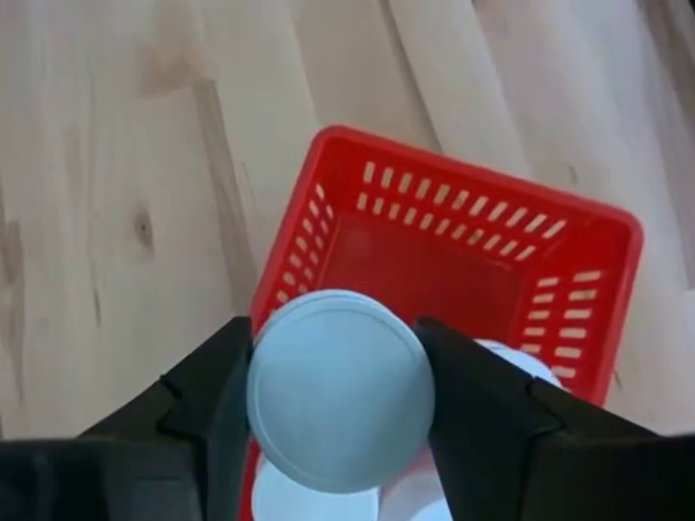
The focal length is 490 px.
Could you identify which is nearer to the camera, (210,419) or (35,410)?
(210,419)

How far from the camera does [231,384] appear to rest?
7.9 cm

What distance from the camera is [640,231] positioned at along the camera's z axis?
166 mm

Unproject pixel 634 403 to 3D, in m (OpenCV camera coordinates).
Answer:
(0.118, 0.059, 0.213)

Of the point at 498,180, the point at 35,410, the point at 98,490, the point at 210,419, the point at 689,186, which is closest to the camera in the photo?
the point at 98,490

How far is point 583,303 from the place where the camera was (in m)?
0.176

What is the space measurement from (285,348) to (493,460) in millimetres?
39

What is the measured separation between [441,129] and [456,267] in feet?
0.215

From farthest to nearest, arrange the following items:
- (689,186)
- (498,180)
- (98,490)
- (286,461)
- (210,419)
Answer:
(689,186) > (498,180) > (286,461) > (210,419) > (98,490)

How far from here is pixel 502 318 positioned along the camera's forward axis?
217mm

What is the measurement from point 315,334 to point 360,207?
0.426ft

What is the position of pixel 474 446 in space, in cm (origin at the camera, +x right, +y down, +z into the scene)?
(2.0, 3.0, 8.0)

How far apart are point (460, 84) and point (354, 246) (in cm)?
9.4

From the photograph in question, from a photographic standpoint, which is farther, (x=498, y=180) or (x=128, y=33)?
(x=128, y=33)

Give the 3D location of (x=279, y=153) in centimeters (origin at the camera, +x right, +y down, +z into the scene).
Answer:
(-3.3, -5.1, 23.0)

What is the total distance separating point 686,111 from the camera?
237 millimetres

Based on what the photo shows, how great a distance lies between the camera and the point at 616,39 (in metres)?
0.243

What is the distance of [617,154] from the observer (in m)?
0.232

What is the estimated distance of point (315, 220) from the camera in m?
0.187

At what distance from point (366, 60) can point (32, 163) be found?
173 mm

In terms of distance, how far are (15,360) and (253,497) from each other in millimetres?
149

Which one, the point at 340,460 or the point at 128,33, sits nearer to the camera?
the point at 340,460

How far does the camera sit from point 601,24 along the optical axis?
0.244 m
